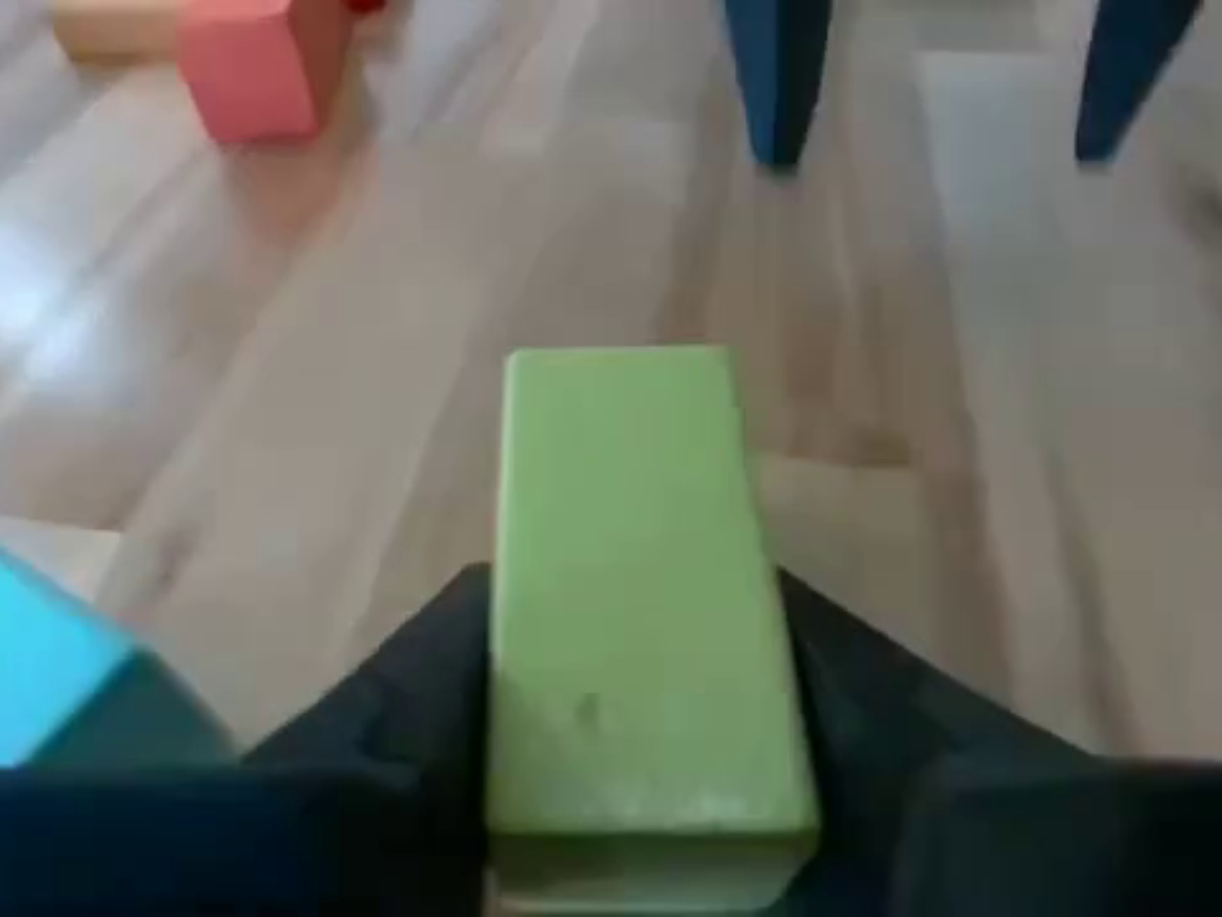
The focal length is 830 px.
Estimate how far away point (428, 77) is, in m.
0.229
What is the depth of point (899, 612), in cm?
11.5
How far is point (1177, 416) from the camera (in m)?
0.132
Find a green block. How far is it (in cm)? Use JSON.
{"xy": [653, 806], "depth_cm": 7.2}
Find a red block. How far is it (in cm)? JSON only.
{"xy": [263, 47], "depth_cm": 19.7}
